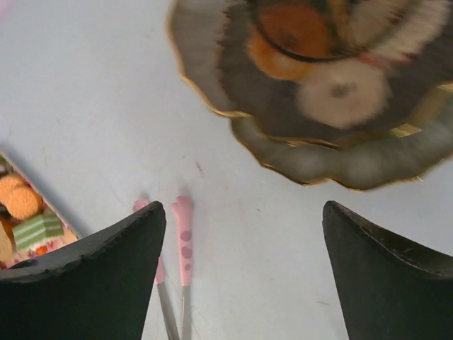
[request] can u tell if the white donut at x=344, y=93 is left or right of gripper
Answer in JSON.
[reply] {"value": "right"}
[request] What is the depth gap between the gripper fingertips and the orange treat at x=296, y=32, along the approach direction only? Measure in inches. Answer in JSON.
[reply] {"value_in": 7.1}
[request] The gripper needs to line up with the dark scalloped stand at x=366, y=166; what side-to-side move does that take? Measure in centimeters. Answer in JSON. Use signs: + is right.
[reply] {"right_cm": 10.1}
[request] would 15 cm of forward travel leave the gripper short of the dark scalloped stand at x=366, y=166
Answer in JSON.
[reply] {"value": false}
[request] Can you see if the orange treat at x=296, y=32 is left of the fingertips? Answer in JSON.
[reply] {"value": false}
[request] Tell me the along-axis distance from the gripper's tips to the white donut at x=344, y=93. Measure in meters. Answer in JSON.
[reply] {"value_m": 0.129}
